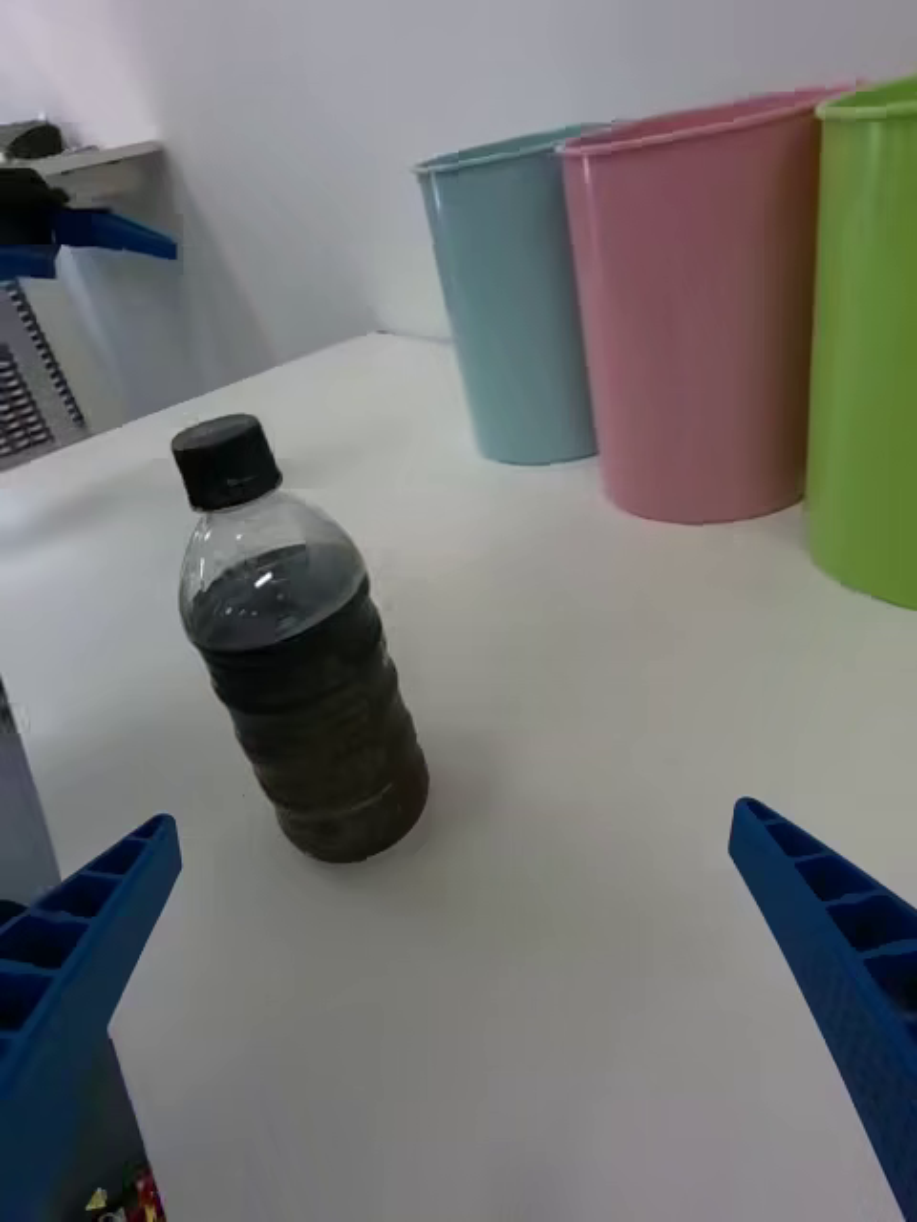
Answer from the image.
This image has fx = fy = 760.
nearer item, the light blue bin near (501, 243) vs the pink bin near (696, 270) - The pink bin
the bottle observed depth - 249 mm
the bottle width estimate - 62 mm
